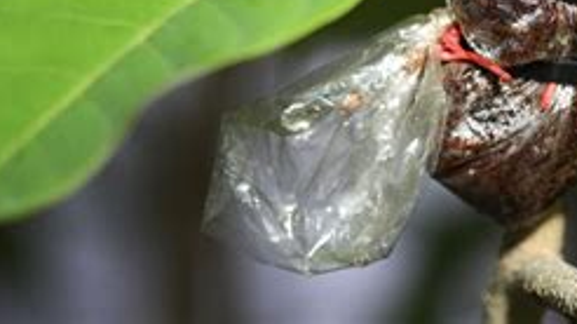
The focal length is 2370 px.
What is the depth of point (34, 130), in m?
0.566
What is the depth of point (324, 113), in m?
0.713
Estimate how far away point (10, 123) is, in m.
0.568
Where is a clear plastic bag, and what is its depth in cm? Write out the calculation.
Pixel: (334, 156)
Opposite edges: (238, 245), (449, 22)
Span in pixels = √((449 - 238)² + (245 - 22)²) = 307 px
True span ≈ 9.2 cm
Distance = focal length × true span / span in pixels = 2370 × 9.2 / 307 = 71.0 cm
